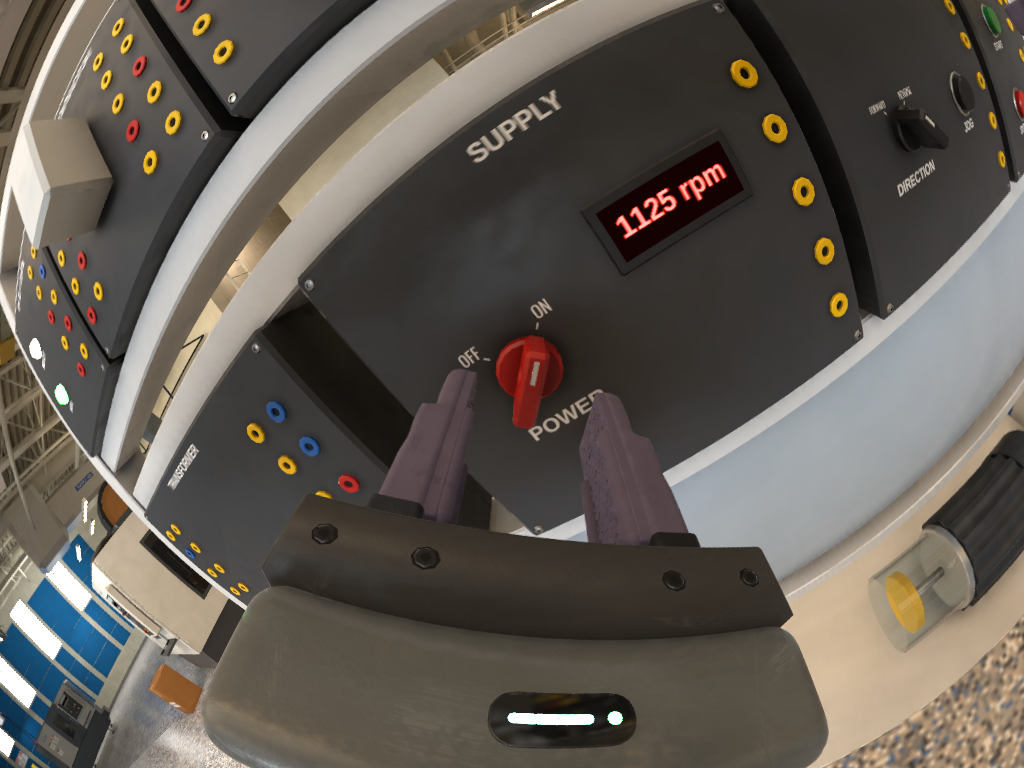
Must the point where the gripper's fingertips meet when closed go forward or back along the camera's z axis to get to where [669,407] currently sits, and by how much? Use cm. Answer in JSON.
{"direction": "forward", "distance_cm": 4.4}

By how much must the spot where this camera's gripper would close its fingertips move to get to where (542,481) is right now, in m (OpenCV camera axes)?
(0.010, 0.046, 0.069)

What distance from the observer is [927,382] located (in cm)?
22.4

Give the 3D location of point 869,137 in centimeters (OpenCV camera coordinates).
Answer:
(19.9, -13.7, 11.6)

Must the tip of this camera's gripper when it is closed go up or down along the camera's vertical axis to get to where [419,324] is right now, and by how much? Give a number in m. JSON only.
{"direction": "up", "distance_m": 0.040}

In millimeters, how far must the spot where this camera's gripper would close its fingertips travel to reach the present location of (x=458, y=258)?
75

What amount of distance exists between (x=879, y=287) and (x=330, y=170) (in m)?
5.508

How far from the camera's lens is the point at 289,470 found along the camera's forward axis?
0.733ft

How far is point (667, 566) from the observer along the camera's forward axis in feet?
0.201

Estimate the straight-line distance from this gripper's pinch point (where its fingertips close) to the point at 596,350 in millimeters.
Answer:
53

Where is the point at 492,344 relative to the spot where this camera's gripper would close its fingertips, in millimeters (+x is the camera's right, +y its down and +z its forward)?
(-17, -30, 30)

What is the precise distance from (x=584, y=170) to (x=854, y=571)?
2.389 ft

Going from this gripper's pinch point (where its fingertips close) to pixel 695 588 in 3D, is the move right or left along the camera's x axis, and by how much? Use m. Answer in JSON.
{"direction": "right", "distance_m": 0.025}

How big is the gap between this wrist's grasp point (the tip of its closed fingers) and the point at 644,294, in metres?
0.077

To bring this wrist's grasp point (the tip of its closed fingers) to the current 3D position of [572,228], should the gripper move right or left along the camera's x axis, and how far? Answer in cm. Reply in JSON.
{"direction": "right", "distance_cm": 1.9}

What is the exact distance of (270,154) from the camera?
0.494 ft

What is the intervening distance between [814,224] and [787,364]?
81 mm

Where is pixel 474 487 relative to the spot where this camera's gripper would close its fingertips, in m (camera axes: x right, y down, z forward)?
(-0.037, 0.071, 0.145)

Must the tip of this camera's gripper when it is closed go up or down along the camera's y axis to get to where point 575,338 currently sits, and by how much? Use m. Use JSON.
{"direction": "up", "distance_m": 0.033}

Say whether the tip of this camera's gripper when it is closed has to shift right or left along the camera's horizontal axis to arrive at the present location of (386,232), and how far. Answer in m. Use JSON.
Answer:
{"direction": "left", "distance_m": 0.064}
